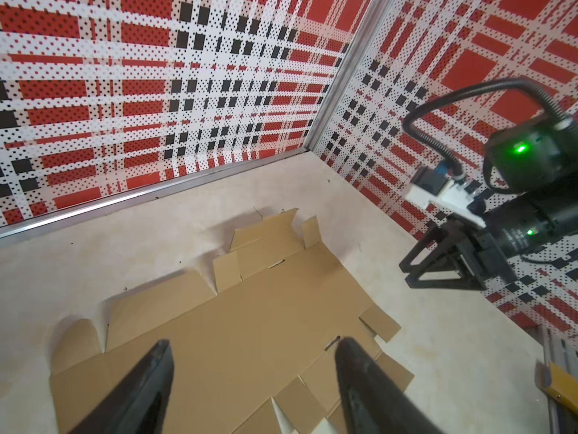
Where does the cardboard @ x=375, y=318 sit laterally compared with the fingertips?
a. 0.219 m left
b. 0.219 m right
b
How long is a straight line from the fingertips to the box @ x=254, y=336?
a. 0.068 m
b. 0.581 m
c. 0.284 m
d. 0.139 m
c
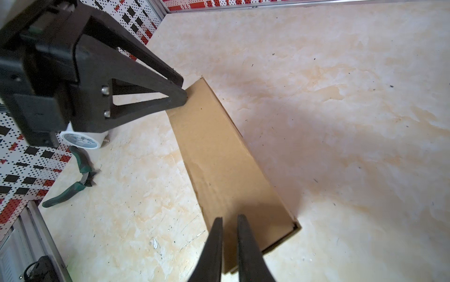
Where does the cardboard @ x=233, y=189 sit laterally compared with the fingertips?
0.005 m right
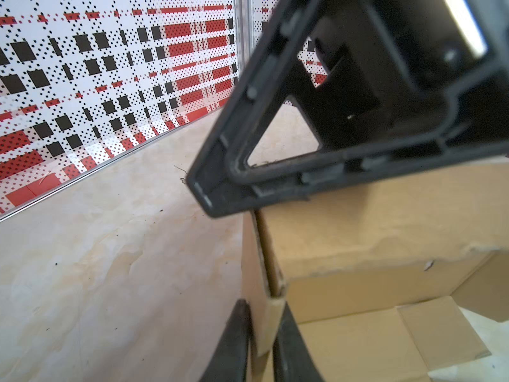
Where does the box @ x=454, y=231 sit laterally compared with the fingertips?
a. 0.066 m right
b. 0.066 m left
a
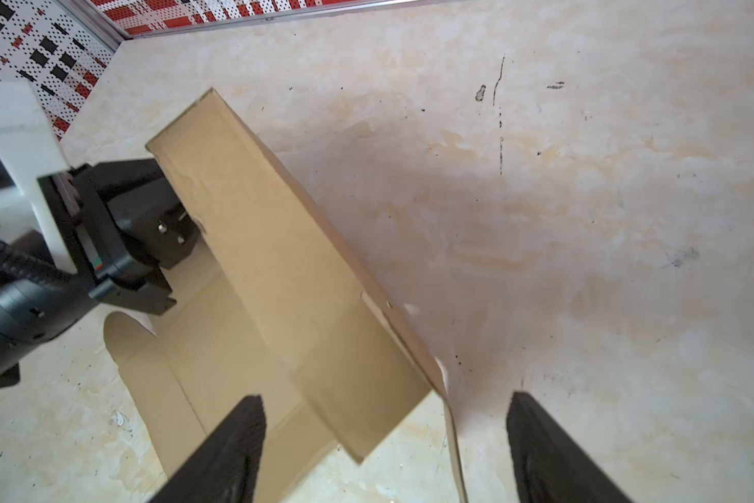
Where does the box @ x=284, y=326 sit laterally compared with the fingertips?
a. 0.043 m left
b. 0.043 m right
a
